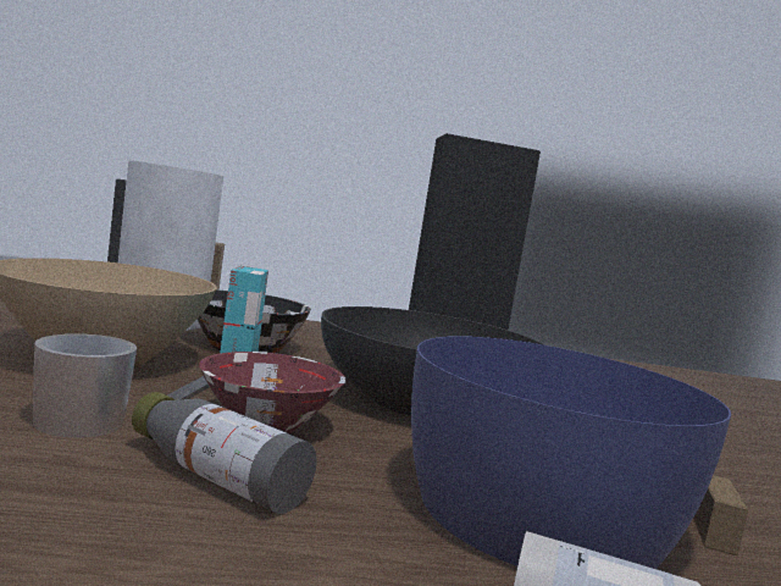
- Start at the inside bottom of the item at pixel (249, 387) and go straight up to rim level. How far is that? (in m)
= 0.043
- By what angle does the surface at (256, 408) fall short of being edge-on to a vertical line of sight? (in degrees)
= 36
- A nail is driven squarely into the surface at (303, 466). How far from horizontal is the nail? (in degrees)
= 0
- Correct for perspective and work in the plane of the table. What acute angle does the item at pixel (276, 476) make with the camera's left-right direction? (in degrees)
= 32
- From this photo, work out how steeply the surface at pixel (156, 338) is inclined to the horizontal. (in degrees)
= 51
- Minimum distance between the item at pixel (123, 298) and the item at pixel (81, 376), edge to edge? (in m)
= 0.041
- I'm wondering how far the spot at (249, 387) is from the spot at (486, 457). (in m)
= 0.184
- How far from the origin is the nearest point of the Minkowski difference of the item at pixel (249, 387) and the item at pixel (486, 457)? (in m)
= 0.066
